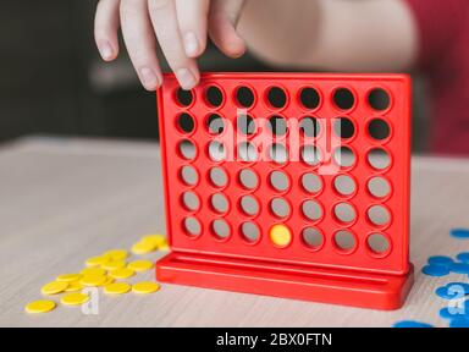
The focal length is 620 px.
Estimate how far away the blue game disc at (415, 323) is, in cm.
39.3
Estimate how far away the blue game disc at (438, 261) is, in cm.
50.0
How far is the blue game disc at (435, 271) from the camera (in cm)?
47.9
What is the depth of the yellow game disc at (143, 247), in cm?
54.7
